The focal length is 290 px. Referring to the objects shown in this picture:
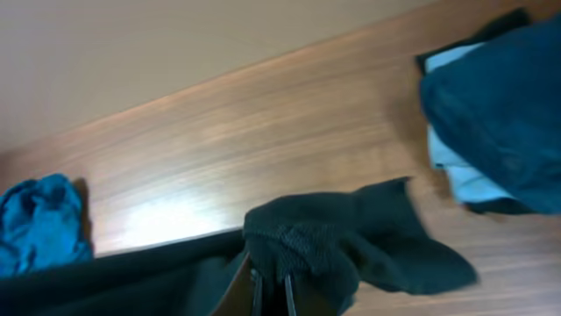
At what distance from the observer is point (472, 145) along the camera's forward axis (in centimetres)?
38.3

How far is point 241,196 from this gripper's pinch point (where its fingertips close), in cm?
46.8

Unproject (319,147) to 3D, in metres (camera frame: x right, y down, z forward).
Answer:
(0.080, -0.020, 0.547)

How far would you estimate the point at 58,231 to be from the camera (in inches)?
24.03

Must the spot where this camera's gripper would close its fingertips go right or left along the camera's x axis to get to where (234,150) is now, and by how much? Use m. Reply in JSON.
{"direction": "left", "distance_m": 0.091}

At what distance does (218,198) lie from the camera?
0.57 metres

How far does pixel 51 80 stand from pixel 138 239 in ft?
1.36

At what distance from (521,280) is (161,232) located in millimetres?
601

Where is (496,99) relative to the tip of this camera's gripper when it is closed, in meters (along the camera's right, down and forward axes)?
(0.294, -0.112, 0.283)

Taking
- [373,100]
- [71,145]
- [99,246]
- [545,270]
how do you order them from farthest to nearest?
[71,145]
[99,246]
[373,100]
[545,270]

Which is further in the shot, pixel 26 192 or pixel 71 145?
pixel 71 145

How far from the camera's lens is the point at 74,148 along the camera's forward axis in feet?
2.52

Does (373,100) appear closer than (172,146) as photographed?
Yes

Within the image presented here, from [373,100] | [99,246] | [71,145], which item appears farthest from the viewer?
[71,145]

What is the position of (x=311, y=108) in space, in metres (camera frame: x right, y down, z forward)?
(0.070, -0.100, 0.585)

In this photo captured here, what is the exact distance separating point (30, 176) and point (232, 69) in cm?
63.9

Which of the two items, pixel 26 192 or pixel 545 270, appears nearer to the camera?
pixel 545 270

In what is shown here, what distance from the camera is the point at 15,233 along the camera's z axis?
0.62 metres

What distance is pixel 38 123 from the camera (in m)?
0.77

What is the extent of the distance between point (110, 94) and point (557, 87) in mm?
854

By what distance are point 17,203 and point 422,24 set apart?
93.3 cm

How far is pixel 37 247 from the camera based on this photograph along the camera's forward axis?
1.987 feet

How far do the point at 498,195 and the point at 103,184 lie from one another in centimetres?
78.0

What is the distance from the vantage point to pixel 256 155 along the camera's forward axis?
22.89 inches

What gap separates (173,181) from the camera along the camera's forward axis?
0.62 metres

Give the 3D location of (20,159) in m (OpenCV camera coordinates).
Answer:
(-0.752, 0.006, 0.823)

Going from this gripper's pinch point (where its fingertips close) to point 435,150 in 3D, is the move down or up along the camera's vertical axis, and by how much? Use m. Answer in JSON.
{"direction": "up", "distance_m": 0.046}
